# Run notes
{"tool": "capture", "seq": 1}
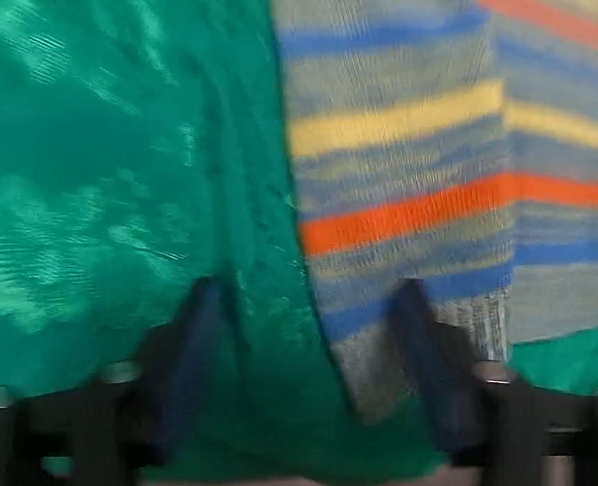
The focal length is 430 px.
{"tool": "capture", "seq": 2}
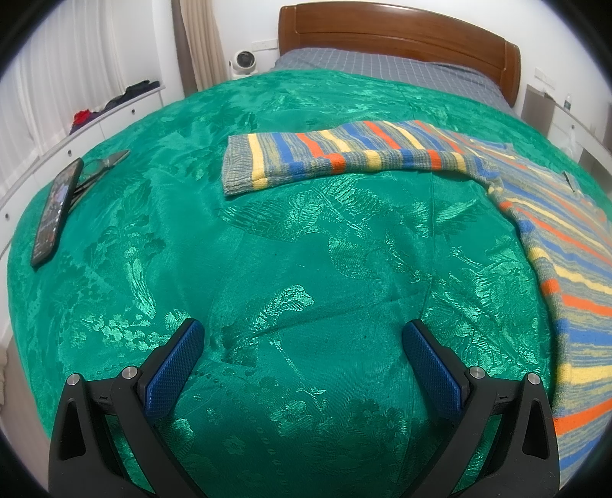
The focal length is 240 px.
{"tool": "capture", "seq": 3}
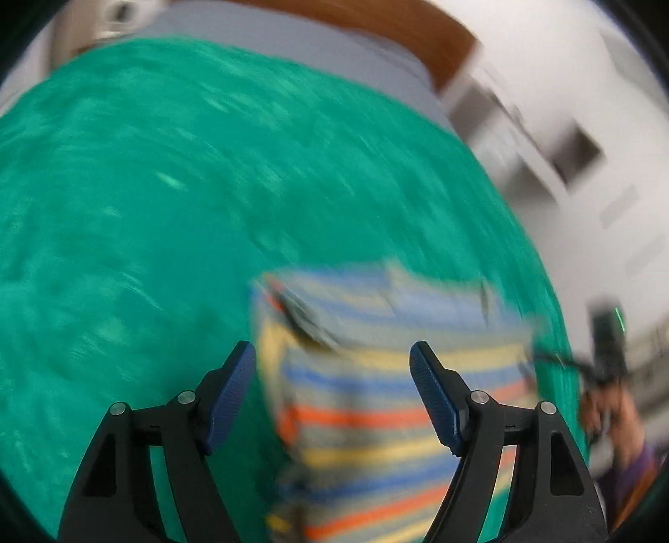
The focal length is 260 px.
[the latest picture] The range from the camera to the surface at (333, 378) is one hundred sixty-five millimetres.
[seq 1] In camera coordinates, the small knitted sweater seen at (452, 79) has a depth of one hundred twenty-seven millimetres.
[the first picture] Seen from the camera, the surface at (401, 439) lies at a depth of one hundred thirty-three millimetres.
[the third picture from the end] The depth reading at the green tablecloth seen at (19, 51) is one hundred seven millimetres.
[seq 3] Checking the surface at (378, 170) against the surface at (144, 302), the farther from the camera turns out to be the surface at (378, 170).
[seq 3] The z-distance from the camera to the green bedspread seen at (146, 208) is one hundred sixty-seven millimetres.
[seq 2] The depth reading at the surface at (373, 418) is seventy-three millimetres.
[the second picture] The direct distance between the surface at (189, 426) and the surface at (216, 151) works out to two hundred thirty-one millimetres.
